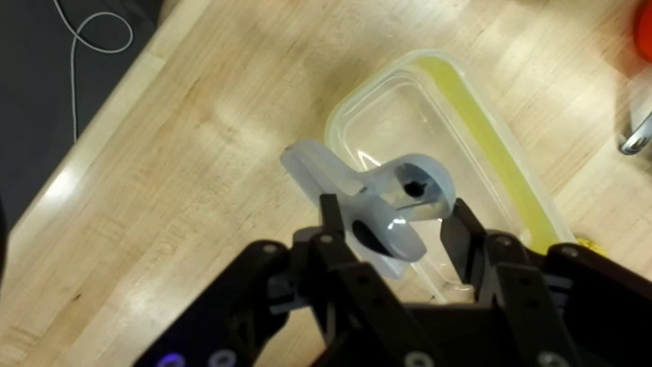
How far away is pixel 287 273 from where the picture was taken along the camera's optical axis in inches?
4.53

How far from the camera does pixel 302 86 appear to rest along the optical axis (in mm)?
310

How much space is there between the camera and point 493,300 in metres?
0.11

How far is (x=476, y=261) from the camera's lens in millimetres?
136

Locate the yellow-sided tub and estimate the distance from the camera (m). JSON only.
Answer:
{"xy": [481, 138], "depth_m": 0.334}

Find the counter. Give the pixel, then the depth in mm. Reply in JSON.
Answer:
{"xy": [213, 168], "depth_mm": 320}

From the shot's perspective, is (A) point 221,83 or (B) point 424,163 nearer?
(B) point 424,163

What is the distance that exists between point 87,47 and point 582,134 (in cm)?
139.0

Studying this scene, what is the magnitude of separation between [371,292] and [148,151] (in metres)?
0.28

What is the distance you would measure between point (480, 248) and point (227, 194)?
23.9cm

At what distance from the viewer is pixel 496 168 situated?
0.34 metres

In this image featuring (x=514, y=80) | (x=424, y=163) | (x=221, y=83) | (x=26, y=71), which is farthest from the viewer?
(x=26, y=71)

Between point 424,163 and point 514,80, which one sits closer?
point 424,163

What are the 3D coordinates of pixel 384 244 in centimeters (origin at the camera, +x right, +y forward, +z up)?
(2.6, 16.9, -2.7)

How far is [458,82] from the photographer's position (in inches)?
12.53

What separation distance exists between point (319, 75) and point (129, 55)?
46.01 inches

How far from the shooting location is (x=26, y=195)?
1301 mm

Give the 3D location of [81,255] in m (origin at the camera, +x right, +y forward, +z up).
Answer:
(-0.215, 0.327, -0.063)

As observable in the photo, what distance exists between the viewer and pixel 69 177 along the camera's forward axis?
0.31 metres
